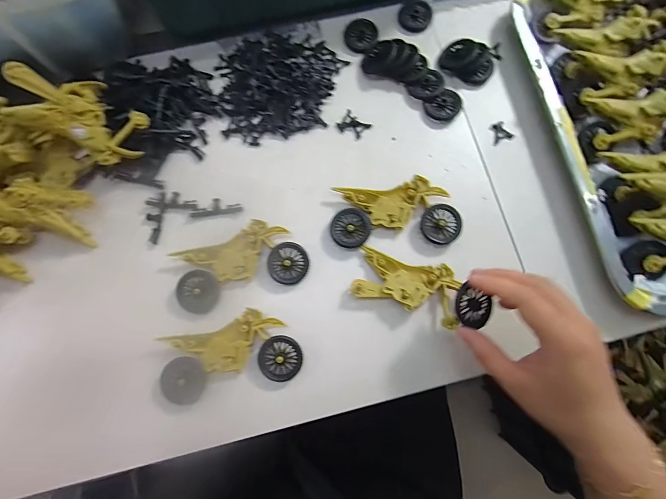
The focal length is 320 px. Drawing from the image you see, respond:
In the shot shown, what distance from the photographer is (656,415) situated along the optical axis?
1.900ft

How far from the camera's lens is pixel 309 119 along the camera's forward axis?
328 mm

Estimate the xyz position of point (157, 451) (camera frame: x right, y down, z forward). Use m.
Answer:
(-0.140, 0.162, 0.258)

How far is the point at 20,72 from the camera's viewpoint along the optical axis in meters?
0.25

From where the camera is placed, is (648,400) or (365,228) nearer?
(365,228)

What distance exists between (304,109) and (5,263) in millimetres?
304

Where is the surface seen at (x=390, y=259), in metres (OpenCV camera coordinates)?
(0.053, 0.009, 0.297)

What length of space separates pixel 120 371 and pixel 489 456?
1091 mm

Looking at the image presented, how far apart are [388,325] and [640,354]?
66.9cm

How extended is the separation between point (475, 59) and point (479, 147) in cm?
8.9

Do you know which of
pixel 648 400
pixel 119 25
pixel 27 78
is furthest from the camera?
pixel 648 400

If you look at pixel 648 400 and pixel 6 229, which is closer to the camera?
pixel 6 229

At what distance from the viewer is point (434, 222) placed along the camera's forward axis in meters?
0.30

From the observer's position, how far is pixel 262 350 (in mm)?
277

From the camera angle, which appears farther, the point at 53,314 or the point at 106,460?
the point at 53,314

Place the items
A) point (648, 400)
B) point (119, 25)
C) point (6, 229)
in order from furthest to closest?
point (648, 400) > point (119, 25) > point (6, 229)

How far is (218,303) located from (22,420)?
19.2cm

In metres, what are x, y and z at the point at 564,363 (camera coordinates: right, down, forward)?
(0.142, 0.070, 0.198)

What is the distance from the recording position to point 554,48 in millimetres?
338

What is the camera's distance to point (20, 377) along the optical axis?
0.28m

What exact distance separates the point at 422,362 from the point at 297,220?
0.17 meters

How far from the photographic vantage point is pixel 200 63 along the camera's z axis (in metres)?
0.34

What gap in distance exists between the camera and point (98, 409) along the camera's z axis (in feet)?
0.91
